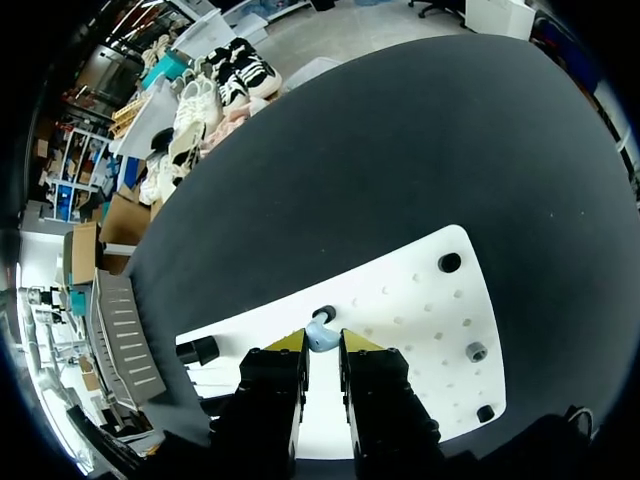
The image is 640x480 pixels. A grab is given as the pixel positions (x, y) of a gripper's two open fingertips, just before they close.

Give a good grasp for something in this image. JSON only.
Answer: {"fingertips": [[198, 326], [215, 371]]}

